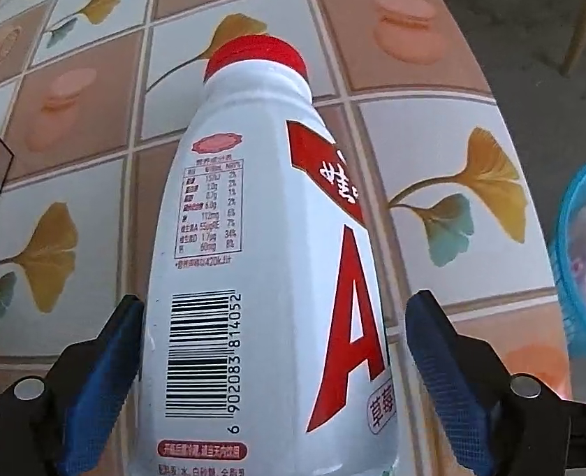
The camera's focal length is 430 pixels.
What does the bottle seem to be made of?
Plastic
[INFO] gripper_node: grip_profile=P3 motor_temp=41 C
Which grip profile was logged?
The logged grip profile was P3.
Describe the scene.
A white bottle with a red cap and red printing lies on a surface with a tile pattern of ginkgo leaves. Two dark gripper fingers are at either side of it. Part of a light blue, rounded object shows at the right edge.
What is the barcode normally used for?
Scanning to identify a product
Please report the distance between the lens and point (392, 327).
approximately 13.4 centimeters
